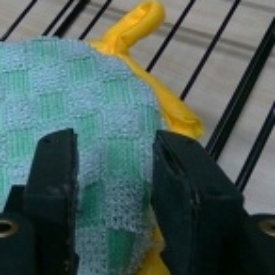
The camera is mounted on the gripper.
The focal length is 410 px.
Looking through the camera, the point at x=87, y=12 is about 236 mm away.
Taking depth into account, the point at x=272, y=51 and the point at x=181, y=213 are 155 mm apart.
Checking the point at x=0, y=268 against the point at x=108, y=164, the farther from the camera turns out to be the point at x=108, y=164.
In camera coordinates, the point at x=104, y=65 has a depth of 136 mm.
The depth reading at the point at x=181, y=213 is 78 mm.
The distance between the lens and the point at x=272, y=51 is 211 mm.
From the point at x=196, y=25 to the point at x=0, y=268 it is 191 mm.
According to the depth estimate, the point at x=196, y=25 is 223 mm from the camera.
